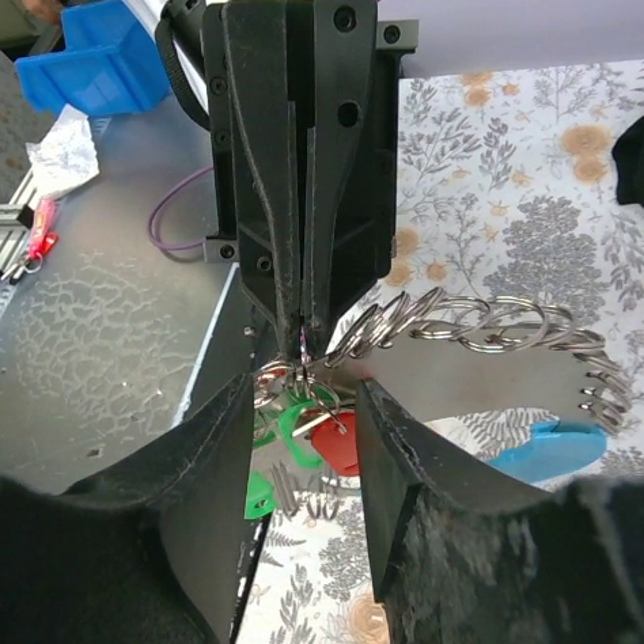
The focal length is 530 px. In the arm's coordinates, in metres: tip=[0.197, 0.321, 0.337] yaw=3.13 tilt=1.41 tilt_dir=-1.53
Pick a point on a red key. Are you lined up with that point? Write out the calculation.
Red key: pixel (336, 446)
Where the gripper would land if it went straight down: (304, 390)
Error right in the picture ≈ 0.005 m
Error up in the picture ≈ -0.013 m
Picture right, in the arm's axes = (cos(yaw), sin(yaw)) = (cos(3.13), sin(3.13)) = (-1.000, 0.012)
Picture up, in the arm's axes = (-sin(yaw), cos(yaw)) = (-0.012, -1.000)
Move = error right * picture right + error up * picture up = 0.005 * (-1.000, 0.012) + (-0.013) * (-0.012, -1.000) = (-0.005, 0.013) m
Target = tip + move = (0.197, 0.321) + (-0.005, 0.013) = (0.192, 0.334) m
Length of the move = sqrt((-0.005)^2 + 0.013^2) = 0.014 m
Lined up (within 0.02 m)? 0.014 < 0.02, so yes
